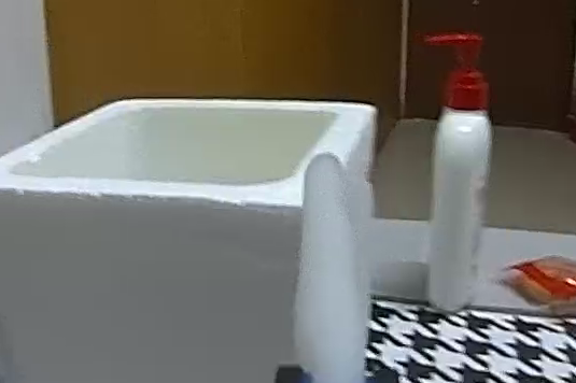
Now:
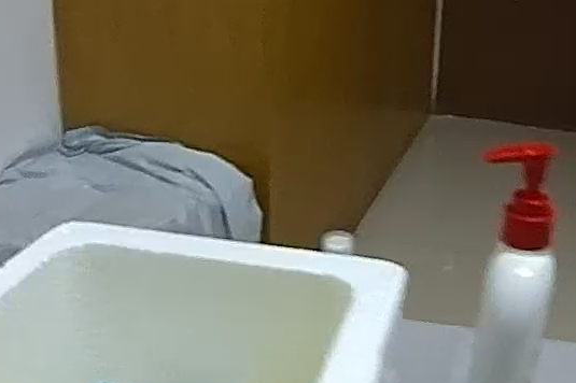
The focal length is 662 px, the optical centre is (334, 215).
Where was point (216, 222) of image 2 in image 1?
hidden
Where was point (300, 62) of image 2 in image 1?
[276, 58]
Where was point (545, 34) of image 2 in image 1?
[507, 36]
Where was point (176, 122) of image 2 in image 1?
hidden
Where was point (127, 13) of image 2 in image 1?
[114, 16]
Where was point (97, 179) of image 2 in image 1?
hidden
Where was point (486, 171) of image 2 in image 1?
hidden
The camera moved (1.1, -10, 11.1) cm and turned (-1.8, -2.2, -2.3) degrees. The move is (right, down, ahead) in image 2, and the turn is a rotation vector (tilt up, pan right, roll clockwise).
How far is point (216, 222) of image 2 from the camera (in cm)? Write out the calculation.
In image 1: hidden, so can't triangulate
Depth ≈ 138.6 cm
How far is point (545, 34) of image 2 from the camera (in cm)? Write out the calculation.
In image 1: (507, 36)
Lens distortion: too large to triangulate
Depth ≈ 357.5 cm
